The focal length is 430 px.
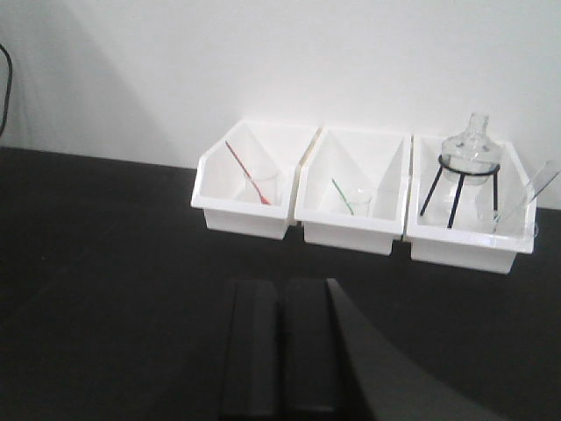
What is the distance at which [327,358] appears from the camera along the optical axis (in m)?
0.087

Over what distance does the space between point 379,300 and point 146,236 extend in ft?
1.185

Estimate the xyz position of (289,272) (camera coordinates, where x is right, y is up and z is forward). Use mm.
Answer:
(11, -105, 591)

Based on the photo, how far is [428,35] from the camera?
0.661 m

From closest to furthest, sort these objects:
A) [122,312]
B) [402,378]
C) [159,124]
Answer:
[402,378] → [122,312] → [159,124]

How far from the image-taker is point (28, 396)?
425 millimetres

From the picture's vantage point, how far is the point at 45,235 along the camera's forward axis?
0.670 meters

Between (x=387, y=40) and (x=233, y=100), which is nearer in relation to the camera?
(x=387, y=40)

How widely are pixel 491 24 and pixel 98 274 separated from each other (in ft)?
2.158

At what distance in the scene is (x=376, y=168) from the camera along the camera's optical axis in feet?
2.544

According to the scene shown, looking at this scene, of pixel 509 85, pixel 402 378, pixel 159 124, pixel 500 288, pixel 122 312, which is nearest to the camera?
pixel 402 378

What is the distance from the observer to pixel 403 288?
562 mm

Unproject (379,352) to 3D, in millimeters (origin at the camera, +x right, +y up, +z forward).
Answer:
(19, -30, 83)

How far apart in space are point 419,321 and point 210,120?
1.706 ft

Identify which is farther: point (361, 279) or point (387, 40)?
point (387, 40)

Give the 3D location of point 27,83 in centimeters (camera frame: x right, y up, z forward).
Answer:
(-51.6, 22.8, 88.3)

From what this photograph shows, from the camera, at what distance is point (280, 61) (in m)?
0.736

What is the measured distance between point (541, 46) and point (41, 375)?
76.3 centimetres

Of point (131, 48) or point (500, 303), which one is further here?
point (131, 48)

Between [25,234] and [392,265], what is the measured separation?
555 mm

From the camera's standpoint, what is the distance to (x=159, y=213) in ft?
2.393

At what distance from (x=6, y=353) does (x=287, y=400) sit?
51.2 centimetres

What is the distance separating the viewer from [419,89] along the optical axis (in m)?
0.703
